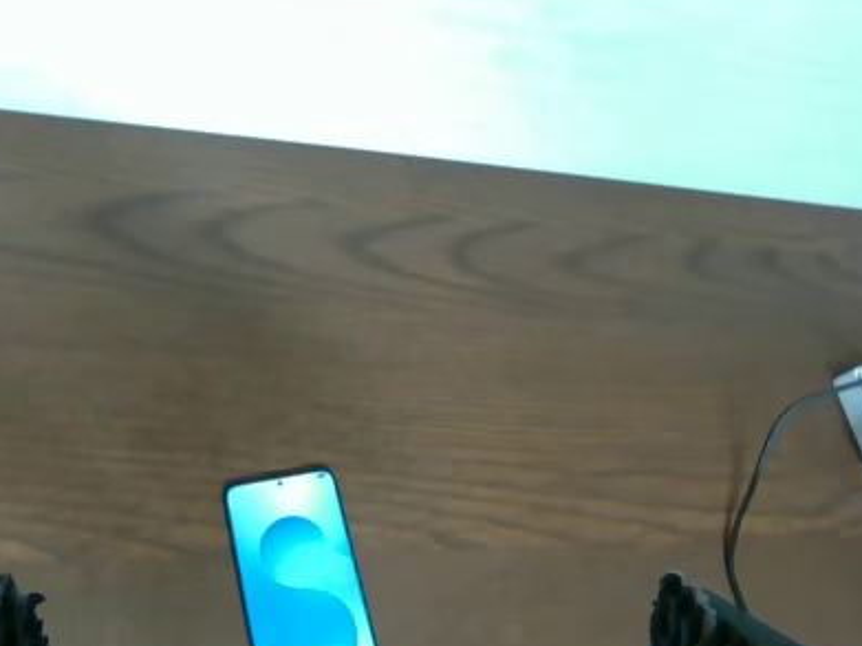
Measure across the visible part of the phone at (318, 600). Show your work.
Real span ≈ 7.3 cm
Edges: (246, 615), (362, 592)
Apparent span = √((362 - 246)² + (615 - 592)²) = 118 px
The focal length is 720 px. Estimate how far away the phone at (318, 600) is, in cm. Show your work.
Depth = focal length × real span / apparent span = 720 × 7.3 / 118 = 44.5 cm
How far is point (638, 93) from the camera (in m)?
0.600
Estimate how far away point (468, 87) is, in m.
0.579
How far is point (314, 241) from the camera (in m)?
0.575
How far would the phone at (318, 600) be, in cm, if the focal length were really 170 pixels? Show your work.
Depth = focal length × real span / apparent span = 170 × 7.3 / 118 = 10.5 cm
